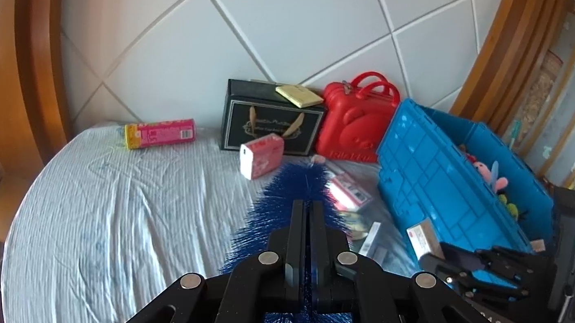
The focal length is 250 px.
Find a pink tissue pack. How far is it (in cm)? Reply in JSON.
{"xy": [260, 155], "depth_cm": 64.1}
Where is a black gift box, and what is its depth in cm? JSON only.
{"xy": [268, 120], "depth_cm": 69.3}
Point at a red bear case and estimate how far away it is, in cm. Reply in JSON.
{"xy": [356, 120], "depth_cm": 73.5}
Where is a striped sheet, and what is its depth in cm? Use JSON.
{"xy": [130, 209], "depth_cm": 45.2}
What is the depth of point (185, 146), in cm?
67.7
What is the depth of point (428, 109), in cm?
68.2
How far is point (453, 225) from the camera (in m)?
0.432
